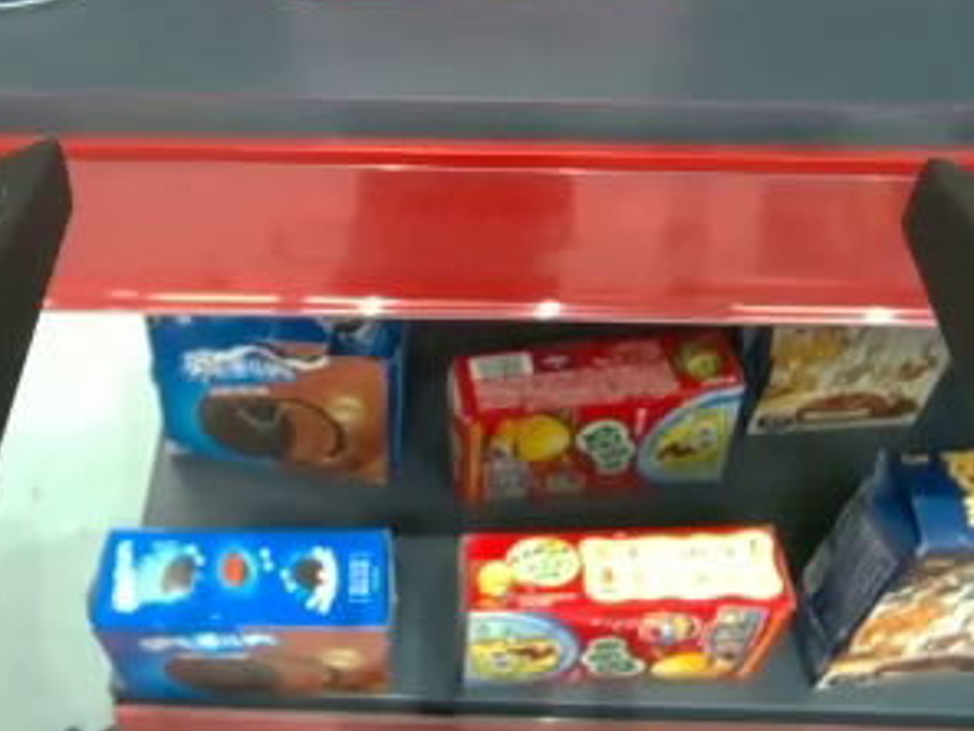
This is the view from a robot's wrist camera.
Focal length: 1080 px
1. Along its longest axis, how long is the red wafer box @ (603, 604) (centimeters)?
I'd say 14.8 cm.
